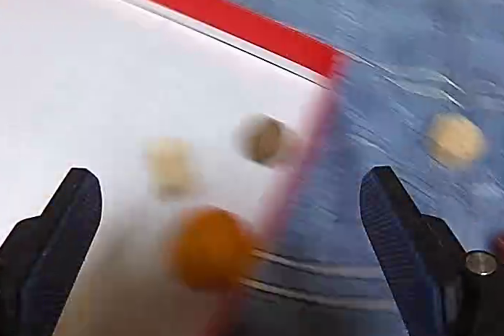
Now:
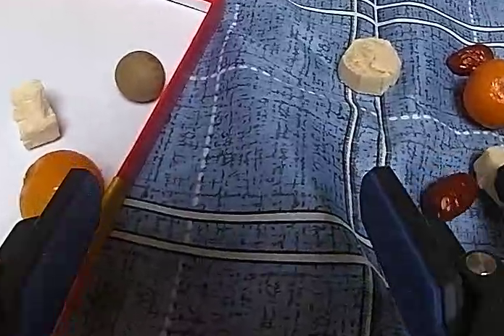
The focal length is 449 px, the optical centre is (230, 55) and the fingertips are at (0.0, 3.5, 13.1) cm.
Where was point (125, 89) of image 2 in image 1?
[252, 152]
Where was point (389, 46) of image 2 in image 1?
[468, 124]
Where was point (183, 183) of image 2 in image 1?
[303, 238]
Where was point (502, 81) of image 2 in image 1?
out of view
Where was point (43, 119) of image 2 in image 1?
[181, 174]
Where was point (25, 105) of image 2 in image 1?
[161, 160]
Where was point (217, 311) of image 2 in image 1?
out of view
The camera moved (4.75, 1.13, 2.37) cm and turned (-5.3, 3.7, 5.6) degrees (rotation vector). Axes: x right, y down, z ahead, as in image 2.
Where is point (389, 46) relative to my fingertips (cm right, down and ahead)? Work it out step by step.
Match in image 1: (468, 124)
Lens distortion: too large to triangulate
Estimated depth ≈ 21.9 cm
Right of the camera ≈ 8.1 cm
Down from the camera ≈ -0.4 cm
From the fingertips = (right, down, depth) − fingertips = (8.1, -0.4, 21.9) − (0.0, 3.5, 13.1) = (8.1, -3.9, 8.8) cm
Would closing now pinch that exact spot? no
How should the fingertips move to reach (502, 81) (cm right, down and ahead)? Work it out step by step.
Match in image 1: out of view, so can't triangulate
Estimated depth ≈ 19.1 cm
Right of the camera ≈ 13.4 cm
Down from the camera ≈ 1.3 cm
From the fingertips = (right, down, depth) − fingertips = (13.4, 1.3, 19.1) − (0.0, 3.5, 13.1) = (13.4, -2.2, 6.0) cm
Would closing now pinch that exact spot? no
